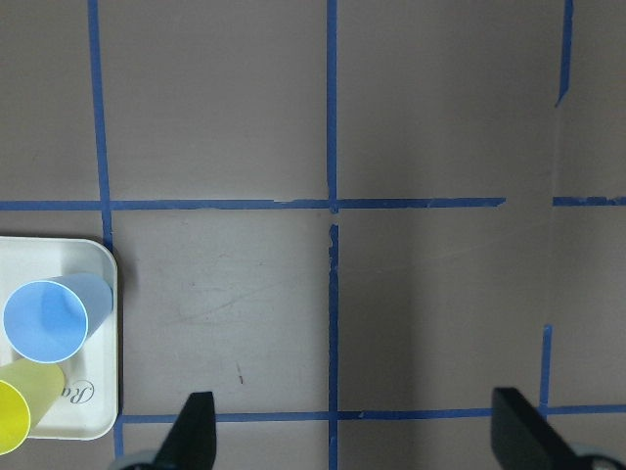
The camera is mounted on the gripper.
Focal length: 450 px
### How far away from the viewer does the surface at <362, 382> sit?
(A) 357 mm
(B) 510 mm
(B) 510 mm

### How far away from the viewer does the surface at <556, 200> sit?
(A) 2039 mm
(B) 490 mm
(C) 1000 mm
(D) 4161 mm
(B) 490 mm

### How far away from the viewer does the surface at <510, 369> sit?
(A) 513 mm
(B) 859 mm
(A) 513 mm

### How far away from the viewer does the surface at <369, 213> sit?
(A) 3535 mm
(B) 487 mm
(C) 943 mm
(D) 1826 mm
(B) 487 mm

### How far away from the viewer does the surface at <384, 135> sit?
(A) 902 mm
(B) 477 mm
(B) 477 mm

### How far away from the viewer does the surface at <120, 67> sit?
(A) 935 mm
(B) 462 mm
(B) 462 mm

